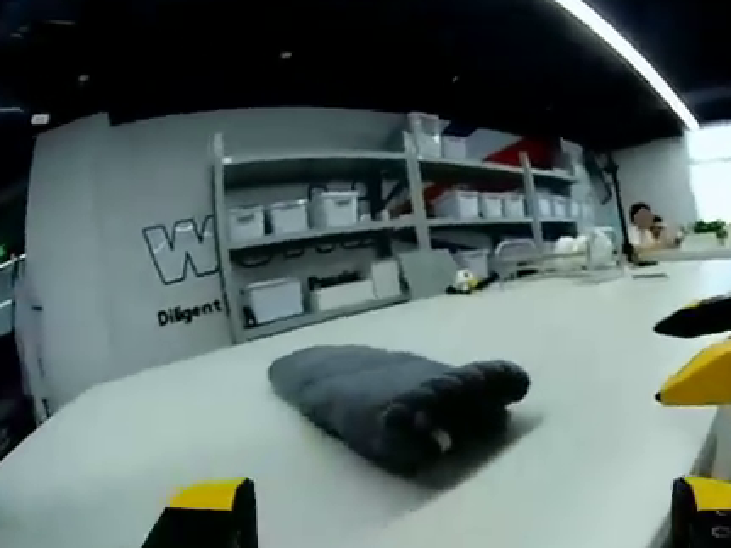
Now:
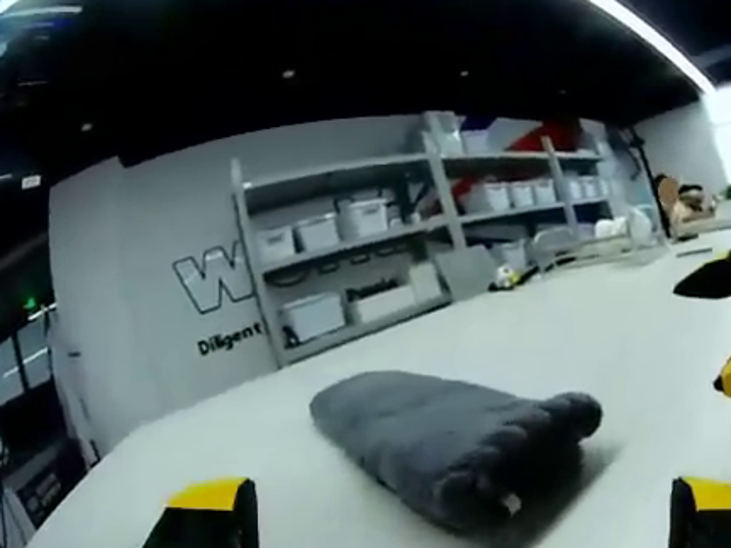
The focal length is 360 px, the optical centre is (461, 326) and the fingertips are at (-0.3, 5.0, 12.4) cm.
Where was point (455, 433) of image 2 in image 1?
[399, 382]
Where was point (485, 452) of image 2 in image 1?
[424, 392]
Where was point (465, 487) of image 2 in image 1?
[404, 418]
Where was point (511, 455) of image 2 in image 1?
[446, 397]
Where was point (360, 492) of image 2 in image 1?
[310, 441]
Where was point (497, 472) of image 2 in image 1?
[433, 411]
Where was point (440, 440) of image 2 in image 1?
[385, 387]
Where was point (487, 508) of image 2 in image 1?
[421, 442]
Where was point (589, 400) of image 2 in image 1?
[519, 370]
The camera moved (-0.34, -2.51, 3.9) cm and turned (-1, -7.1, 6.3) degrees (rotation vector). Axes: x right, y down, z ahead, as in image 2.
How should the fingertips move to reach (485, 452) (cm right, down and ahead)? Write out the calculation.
Match in image 1: (424, 392)
Lens distortion: small
With the camera's turn undone = (424, 392) rotated by (1, 7.1, -6.3) degrees = (476, 386)
Shift in y = 386 - 452 = -66 px
Pixels from centre = 386 - 326 = 60 px
Depth = (focal length · move down - pixels from centre · move ahead) / shift = (360 · (-2.51) - 60 · 3.9) / (-66) = (-903.6 - 234) / (-66) = -1137.6 / (-66) = 17.2 cm
Right of the camera ≈ 1.2 cm
Down from the camera ≈ 6.3 cm
Offset = (right, down, depth) - fingertips = (1.2, 6.3, 17.2) - (-0.3, 5.0, 12.4) = (1.5, 1.3, 4.8) cm
Would the fingertips close on that exact spot? no
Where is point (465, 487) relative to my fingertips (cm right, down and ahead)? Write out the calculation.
Match in image 1: (404, 418)
Lens distortion: too large to triangulate
Depth ≈ 15.2 cm
Right of the camera ≈ 0.2 cm
Down from the camera ≈ 7.3 cm
Offset = (right, down, depth) - fingertips = (0.2, 7.3, 15.2) - (-0.3, 5.0, 12.4) = (0.5, 2.3, 2.8) cm
Would the fingertips close on that exact spot? no
